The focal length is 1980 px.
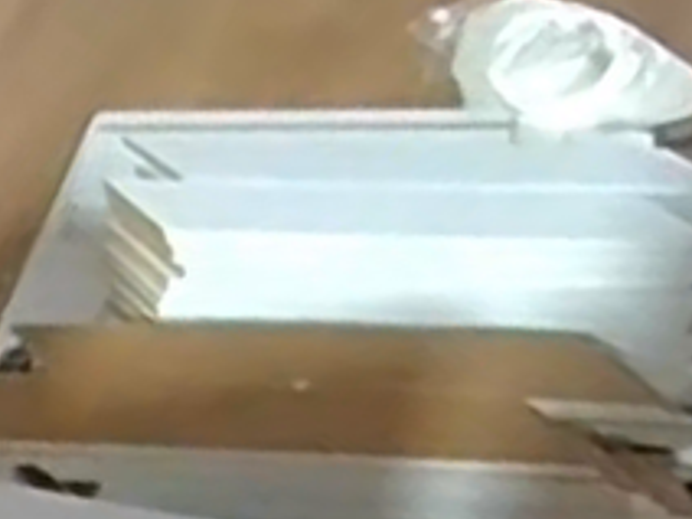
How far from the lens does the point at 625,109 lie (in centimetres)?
94.8

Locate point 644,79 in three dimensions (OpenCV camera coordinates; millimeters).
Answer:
(144, -87, 955)

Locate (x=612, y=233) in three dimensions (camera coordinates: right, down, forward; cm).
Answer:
(10.2, -1.0, 75.8)

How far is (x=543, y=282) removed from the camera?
75.1 cm

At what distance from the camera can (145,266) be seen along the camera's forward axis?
799mm

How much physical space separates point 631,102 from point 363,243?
0.23 metres

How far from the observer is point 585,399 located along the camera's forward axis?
2.203ft

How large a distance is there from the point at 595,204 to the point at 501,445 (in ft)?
0.45

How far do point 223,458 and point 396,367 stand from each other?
0.221 feet

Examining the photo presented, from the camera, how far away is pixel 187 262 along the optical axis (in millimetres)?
780

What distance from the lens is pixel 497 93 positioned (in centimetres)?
96.1

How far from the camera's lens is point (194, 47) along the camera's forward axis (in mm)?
1053

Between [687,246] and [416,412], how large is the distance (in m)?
0.15

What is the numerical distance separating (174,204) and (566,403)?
7.77 inches

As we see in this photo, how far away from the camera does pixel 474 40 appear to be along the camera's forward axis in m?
0.99

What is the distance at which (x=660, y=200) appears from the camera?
30.29 inches

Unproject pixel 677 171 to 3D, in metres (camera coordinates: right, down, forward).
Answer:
(0.132, -0.035, 0.787)
